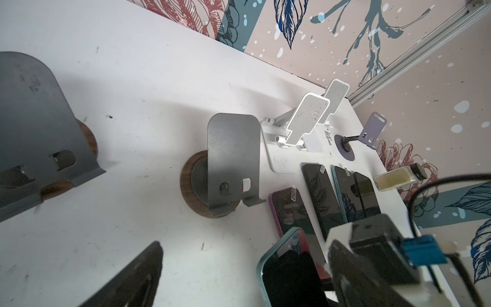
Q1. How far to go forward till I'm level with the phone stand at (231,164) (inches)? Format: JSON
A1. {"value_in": 4.0}

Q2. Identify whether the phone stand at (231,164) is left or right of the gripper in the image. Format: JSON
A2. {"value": "left"}

